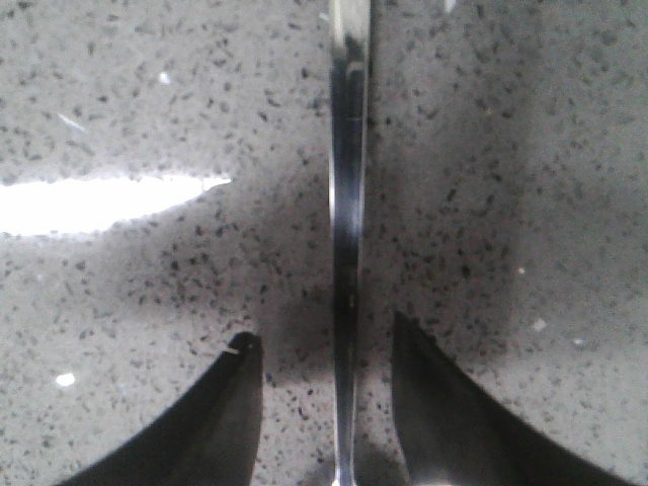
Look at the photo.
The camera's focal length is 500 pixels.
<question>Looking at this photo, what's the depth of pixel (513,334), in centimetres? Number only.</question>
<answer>13.5</answer>
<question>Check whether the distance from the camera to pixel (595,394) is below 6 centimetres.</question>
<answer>No</answer>
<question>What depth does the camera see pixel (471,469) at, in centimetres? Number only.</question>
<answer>6.4</answer>
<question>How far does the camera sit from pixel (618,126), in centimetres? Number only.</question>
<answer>11.8</answer>
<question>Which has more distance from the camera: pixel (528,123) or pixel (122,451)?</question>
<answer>pixel (528,123)</answer>
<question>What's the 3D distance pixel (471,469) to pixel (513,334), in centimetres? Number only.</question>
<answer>7.8</answer>
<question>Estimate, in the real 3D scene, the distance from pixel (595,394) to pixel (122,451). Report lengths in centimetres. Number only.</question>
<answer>12.9</answer>
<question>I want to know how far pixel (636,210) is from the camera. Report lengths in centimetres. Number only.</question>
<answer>12.5</answer>
